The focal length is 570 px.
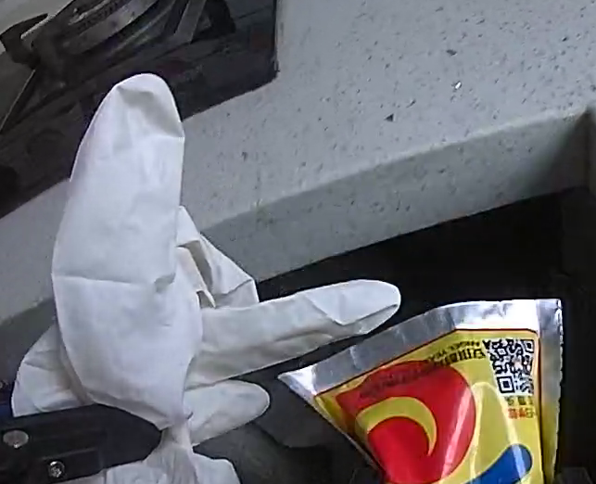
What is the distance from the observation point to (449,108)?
0.245 m

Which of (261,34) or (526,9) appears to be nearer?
(526,9)

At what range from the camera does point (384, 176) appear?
24.4 cm

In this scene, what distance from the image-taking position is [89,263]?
0.497 ft

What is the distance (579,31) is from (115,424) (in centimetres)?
27.1

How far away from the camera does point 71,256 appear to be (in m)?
0.152

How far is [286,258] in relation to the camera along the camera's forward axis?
0.277 m

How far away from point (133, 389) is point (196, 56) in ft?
0.915

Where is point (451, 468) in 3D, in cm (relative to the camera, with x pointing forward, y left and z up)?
(9.9, -2.9, -4.4)

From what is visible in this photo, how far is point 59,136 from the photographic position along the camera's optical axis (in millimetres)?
384

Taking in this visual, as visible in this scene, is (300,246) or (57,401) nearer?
(57,401)

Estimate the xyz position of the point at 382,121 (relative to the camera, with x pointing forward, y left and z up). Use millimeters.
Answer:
(255, -37, 56)

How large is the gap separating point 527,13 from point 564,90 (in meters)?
0.078

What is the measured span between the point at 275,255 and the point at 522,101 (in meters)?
0.135

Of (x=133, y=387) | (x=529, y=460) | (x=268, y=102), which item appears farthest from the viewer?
(x=268, y=102)

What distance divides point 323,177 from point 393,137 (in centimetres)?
3.5

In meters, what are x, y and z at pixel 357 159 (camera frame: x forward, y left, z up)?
(0.244, -0.025, 0.036)

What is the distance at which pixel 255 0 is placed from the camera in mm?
391

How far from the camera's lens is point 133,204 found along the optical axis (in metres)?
0.159

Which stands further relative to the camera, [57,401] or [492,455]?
[57,401]

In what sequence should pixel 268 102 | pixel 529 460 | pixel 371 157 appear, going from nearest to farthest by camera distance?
pixel 529 460 < pixel 371 157 < pixel 268 102

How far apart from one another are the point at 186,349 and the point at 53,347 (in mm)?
45

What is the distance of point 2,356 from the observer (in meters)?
0.316
